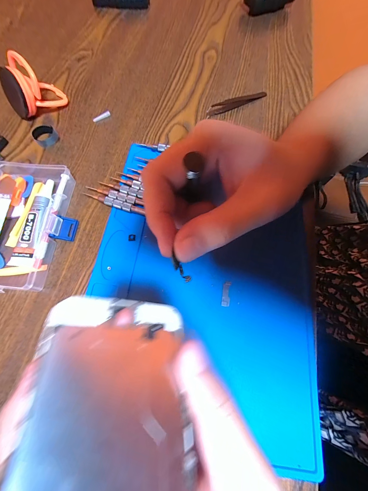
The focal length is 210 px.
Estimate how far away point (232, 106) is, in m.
0.31
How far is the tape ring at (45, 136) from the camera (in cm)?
28.9
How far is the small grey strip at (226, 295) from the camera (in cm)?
21.6
